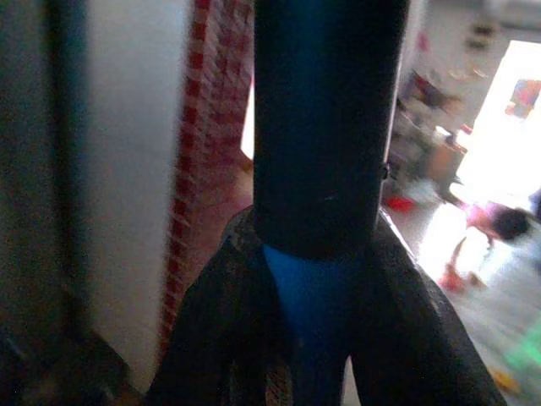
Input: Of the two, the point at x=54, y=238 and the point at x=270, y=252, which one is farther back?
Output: The point at x=54, y=238.
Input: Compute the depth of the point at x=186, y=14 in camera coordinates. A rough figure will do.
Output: ~59 cm.
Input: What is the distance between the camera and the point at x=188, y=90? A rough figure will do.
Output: ~63 cm.
